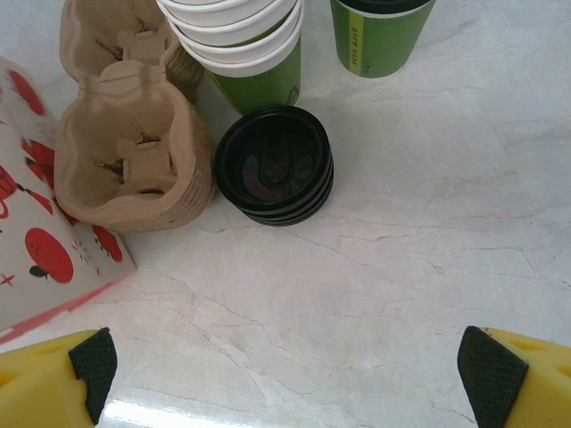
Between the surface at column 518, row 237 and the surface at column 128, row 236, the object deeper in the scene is the surface at column 128, row 236.
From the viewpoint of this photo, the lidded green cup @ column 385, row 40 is 0.256 m away.
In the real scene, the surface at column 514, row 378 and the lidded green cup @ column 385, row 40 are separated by 0.247 m, point to point.
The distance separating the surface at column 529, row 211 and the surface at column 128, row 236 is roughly 0.347 m.
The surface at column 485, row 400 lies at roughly 0.083 m from the camera.
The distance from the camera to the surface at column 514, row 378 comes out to 0.072 m.
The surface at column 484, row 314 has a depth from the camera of 0.270 m.
